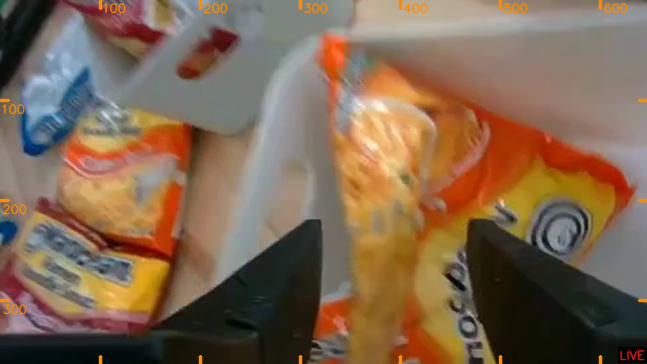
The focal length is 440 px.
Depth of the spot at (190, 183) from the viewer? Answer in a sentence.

Judging by eye, the spot at (190, 183) is 31.3 cm from the camera.

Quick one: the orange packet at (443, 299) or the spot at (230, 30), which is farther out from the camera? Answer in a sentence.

Comparing how far the spot at (230, 30) and the orange packet at (443, 299) are from the camera, the farther is the spot at (230, 30).

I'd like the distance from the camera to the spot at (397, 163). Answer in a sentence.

The spot at (397, 163) lies at roughly 12.7 cm from the camera.

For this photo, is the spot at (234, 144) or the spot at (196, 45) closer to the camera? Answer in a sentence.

Of the spot at (196, 45) and the spot at (234, 144), the one nearer the lens is the spot at (196, 45).

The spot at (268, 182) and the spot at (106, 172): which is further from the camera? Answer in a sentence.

When the spot at (268, 182) and the spot at (106, 172) are compared by camera distance, the farther is the spot at (106, 172).

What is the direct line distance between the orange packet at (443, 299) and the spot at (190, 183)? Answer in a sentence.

A straight line from the orange packet at (443, 299) to the spot at (190, 183) would be 21.7 cm long.

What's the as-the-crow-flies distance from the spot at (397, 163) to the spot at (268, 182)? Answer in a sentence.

The Euclidean distance from the spot at (397, 163) to the spot at (268, 182) measures 5.0 cm.

